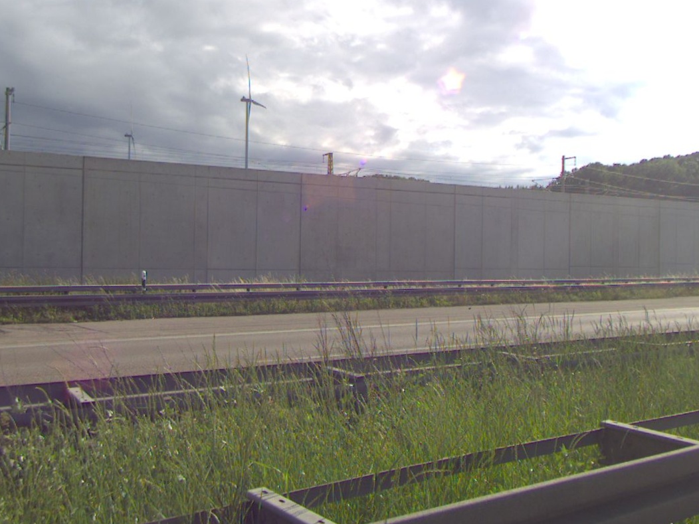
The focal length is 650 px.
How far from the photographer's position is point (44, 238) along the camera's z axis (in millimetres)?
22426

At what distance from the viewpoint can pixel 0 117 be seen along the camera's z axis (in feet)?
130

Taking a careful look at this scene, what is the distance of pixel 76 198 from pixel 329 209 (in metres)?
12.0

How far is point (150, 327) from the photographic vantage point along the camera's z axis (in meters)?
14.1

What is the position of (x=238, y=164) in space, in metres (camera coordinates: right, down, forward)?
(-4.79, -4.03, 27.65)

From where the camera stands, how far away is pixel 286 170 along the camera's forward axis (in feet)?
96.1

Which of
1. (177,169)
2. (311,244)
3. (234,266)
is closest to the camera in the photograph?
(177,169)

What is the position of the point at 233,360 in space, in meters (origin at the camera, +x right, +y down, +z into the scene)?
(-1.70, 1.39, 9.43)

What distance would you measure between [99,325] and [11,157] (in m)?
10.7

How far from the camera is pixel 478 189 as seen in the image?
37.5 meters

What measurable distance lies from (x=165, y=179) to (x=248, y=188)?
3.93 meters

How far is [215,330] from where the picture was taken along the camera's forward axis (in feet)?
45.1

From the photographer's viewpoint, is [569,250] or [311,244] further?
[569,250]

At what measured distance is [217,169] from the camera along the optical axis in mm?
26997

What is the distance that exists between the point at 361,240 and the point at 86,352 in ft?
74.4

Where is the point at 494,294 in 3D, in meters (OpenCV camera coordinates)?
(5.84, 1.28, 28.29)

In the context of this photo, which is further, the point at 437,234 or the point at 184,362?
the point at 437,234

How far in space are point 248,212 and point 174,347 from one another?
57.8ft

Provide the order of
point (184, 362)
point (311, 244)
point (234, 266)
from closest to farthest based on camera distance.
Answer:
point (184, 362)
point (234, 266)
point (311, 244)

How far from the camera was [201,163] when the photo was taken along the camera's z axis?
86.9 ft

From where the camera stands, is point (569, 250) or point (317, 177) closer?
point (317, 177)

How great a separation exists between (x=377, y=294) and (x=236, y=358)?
600 inches

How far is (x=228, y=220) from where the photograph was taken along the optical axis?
89.8ft
